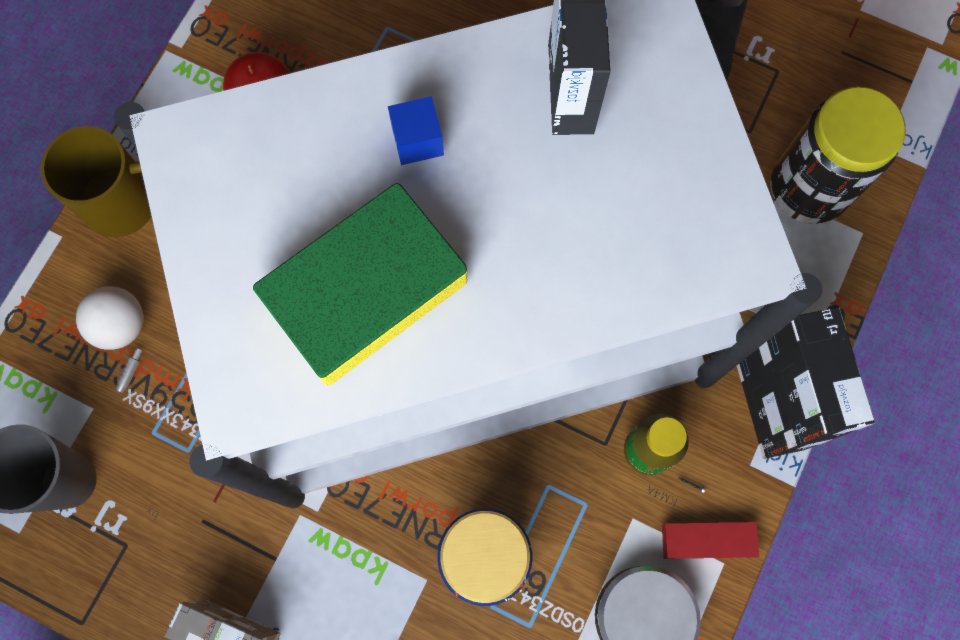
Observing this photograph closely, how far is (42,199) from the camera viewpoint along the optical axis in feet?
5.911

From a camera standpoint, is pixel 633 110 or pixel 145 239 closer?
pixel 633 110

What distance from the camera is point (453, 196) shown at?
64.0 cm

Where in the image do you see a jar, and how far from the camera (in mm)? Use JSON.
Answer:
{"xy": [838, 154], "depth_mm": 813}

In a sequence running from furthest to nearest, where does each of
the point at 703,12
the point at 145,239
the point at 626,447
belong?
the point at 145,239 > the point at 626,447 > the point at 703,12

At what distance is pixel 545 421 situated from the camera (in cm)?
88.1

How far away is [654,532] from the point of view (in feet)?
2.862

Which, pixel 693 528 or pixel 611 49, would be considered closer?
pixel 611 49

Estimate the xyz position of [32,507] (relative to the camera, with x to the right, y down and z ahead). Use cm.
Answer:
(-34.8, 14.6, 77.3)

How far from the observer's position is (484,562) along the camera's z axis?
0.716 m

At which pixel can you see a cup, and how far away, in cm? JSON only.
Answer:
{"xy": [37, 472], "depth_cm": 86.9}

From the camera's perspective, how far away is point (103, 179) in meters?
0.950

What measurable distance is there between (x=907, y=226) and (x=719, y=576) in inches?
45.37

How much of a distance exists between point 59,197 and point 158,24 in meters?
1.157

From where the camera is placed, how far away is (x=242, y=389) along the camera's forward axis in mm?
608

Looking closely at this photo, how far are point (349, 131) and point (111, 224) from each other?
0.361m

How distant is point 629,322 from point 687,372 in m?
0.292

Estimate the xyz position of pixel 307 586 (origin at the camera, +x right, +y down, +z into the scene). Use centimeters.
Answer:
(-14.9, 23.1, 86.1)

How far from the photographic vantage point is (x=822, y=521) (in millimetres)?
1661
